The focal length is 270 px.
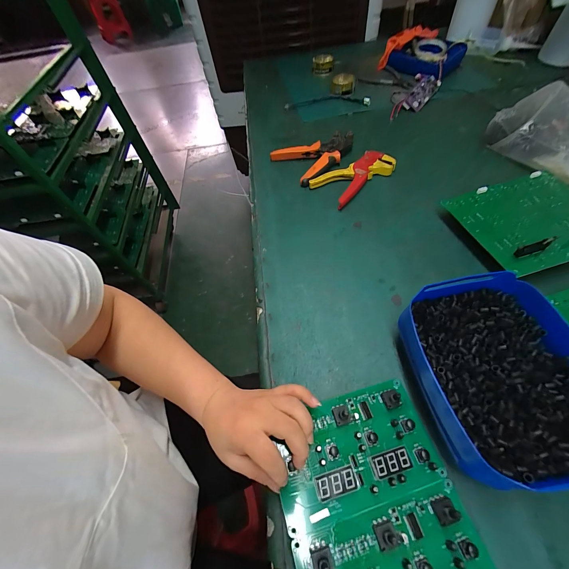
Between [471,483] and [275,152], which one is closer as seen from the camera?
[471,483]

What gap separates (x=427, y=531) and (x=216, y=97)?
1.516m

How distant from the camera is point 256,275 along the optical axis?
0.440 meters

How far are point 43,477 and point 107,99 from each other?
1.290 metres

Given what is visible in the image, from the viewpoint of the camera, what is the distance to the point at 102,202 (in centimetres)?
105.9

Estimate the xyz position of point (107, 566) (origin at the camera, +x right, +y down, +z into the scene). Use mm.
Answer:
(-102, 163, 156)

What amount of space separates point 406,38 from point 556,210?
0.762m

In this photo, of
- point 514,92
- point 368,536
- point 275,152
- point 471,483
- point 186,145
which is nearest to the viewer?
point 368,536

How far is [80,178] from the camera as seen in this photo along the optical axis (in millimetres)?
931

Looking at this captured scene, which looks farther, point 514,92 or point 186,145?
point 186,145

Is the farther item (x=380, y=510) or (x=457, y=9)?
(x=457, y=9)

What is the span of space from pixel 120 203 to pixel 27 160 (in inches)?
16.01

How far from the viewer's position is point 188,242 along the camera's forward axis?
1.517 m

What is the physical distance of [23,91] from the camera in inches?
34.77

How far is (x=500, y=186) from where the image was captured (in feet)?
1.510

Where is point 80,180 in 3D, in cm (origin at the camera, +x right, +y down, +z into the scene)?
(-70.5, -35.9, 93.3)

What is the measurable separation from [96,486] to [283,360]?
22.5cm

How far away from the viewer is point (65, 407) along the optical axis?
0.173 meters

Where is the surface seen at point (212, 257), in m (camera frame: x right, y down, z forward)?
(-0.377, -0.139, 1.411)

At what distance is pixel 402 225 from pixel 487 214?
12.5 cm

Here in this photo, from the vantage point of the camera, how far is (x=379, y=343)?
0.363 metres

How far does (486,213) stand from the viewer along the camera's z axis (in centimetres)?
42.9

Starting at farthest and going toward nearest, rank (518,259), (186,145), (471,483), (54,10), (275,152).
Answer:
(186,145) → (54,10) → (275,152) → (518,259) → (471,483)
